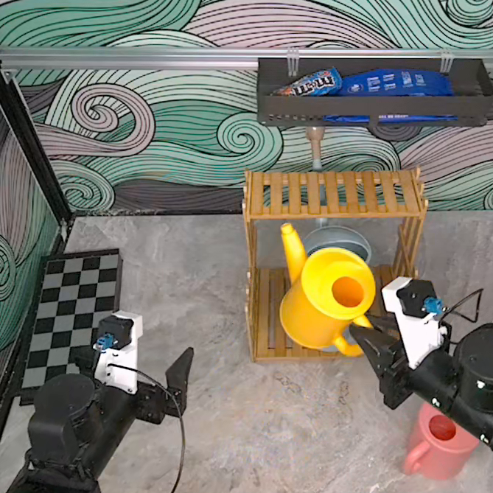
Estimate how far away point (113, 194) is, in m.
1.25
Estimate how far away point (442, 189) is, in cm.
123.0
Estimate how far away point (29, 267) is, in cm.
113.7
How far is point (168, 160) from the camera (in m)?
1.19
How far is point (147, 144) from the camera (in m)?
1.14
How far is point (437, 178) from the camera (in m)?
1.21
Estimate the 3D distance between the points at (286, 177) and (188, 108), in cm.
30.7
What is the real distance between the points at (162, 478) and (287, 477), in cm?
20.1
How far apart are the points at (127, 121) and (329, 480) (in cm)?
78.5
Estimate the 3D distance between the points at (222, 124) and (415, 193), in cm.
44.8
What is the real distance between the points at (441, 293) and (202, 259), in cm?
50.8
